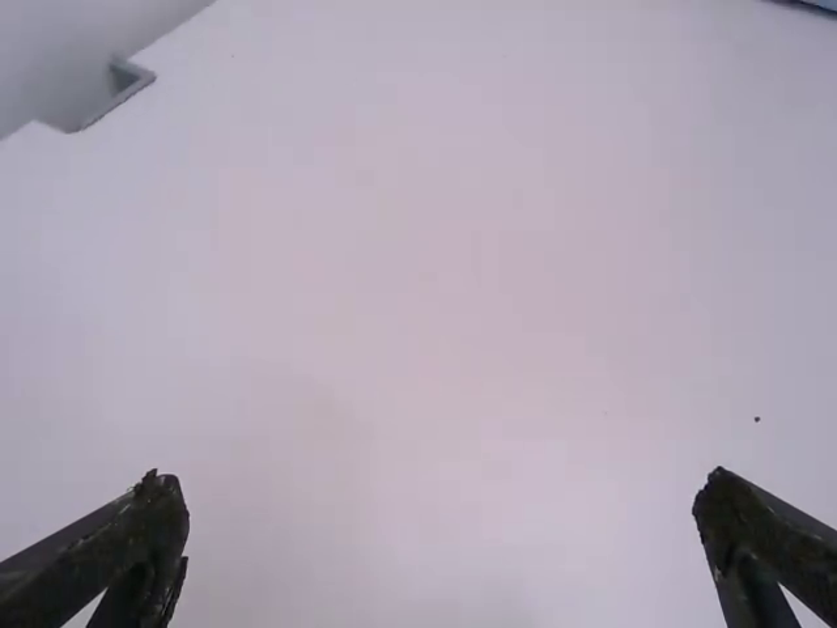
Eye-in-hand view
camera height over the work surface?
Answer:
about 0.194 m
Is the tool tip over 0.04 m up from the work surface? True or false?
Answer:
true
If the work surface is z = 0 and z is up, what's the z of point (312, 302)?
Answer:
about 0.000 m
